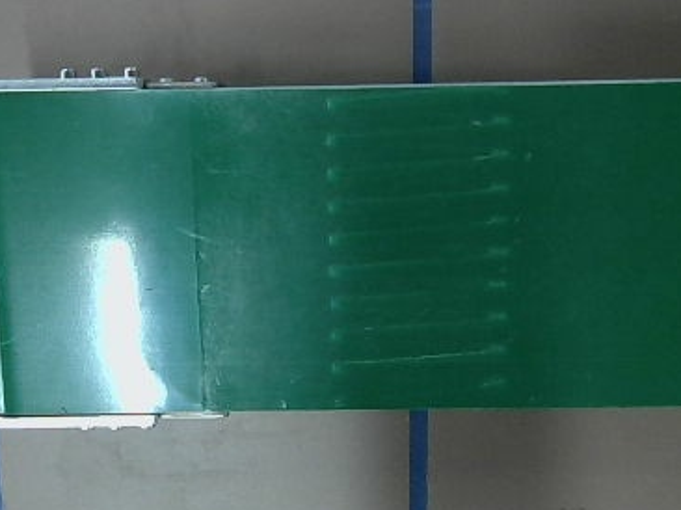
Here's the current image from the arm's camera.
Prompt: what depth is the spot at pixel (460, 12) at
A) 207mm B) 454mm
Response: B

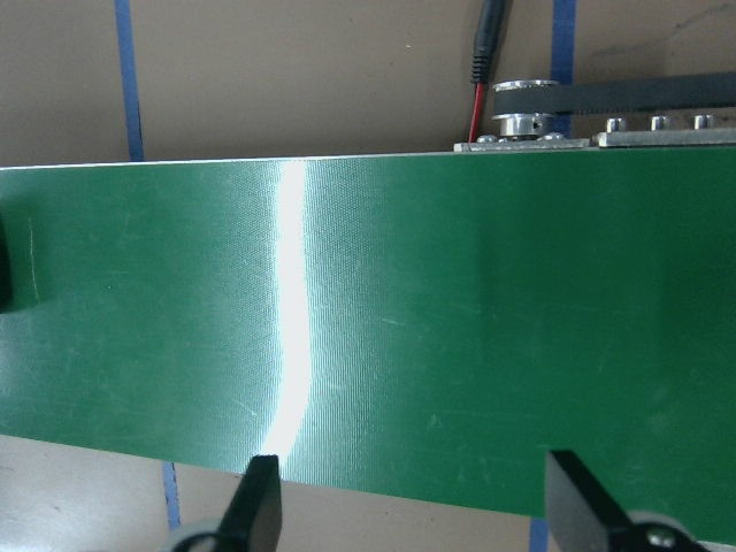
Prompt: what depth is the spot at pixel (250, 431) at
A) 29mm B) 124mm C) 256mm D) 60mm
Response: C

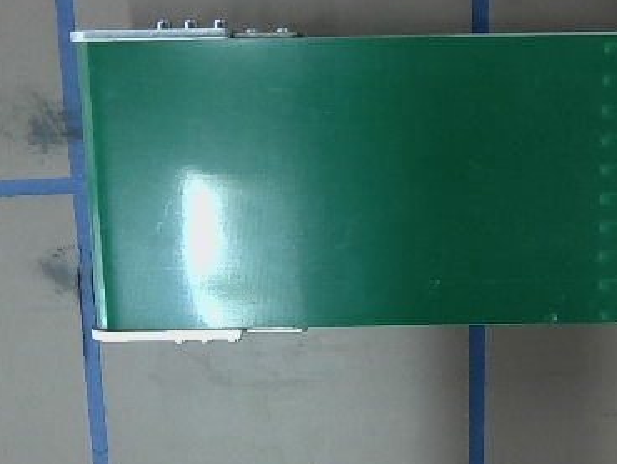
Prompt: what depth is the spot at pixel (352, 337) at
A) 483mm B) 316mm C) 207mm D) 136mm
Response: A

